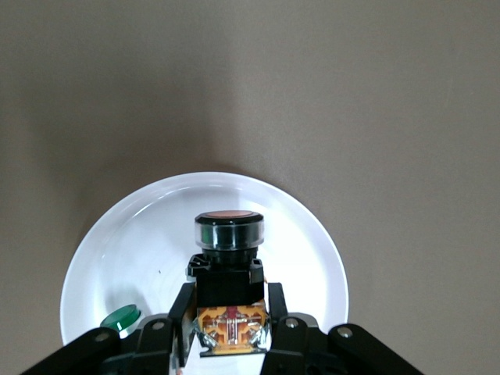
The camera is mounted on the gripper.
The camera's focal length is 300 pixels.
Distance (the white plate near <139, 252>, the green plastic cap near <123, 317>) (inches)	1.6
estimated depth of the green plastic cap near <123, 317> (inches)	7.1
